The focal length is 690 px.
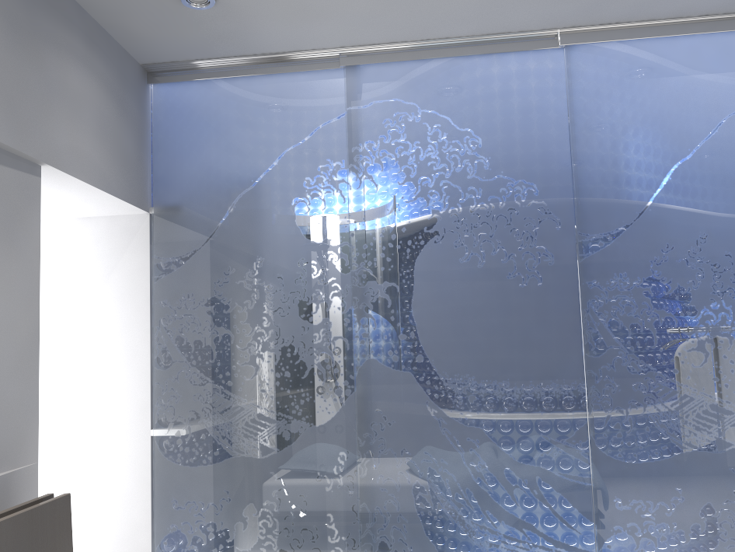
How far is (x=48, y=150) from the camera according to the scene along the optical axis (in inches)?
102

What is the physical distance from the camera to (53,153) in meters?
2.64

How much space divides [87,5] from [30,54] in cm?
53

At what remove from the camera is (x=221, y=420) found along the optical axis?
3377mm

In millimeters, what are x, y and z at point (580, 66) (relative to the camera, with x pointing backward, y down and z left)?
(-3295, -995, -1014)

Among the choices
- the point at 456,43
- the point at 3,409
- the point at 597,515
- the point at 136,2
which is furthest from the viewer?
the point at 456,43

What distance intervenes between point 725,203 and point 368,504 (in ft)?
7.05

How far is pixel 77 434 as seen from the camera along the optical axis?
3.48 m

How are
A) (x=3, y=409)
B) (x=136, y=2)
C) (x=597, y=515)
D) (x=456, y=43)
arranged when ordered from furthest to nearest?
(x=456, y=43) > (x=597, y=515) > (x=136, y=2) > (x=3, y=409)

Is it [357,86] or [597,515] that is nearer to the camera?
[597,515]

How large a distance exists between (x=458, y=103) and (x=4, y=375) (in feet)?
7.55

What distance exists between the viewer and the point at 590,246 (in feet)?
10.5

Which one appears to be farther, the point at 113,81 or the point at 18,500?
the point at 113,81

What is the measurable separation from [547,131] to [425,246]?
2.62 ft

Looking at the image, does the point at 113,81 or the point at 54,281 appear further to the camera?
the point at 54,281

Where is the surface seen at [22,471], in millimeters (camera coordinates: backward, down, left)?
(-2373, 678, 1196)

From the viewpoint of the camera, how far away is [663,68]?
10.7 ft

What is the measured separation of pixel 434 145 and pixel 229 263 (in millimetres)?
1170

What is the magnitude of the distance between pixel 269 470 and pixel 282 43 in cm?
207

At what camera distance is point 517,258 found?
10.7 ft

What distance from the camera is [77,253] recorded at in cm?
357

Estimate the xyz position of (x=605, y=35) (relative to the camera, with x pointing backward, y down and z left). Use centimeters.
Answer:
(-329, -114, -113)

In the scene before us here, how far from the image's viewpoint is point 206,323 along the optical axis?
11.3 ft
